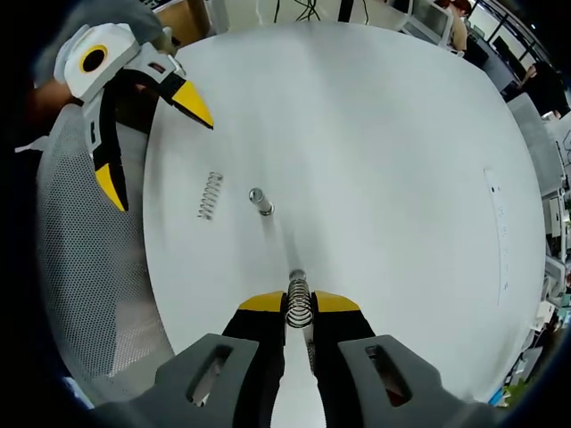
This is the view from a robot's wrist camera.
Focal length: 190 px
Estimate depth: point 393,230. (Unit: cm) 19.0 cm
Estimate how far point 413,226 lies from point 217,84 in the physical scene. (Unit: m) 0.340 m
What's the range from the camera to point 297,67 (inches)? 9.3 in
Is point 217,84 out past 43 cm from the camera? no
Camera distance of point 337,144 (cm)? 20.8 cm
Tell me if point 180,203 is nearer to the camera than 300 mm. yes
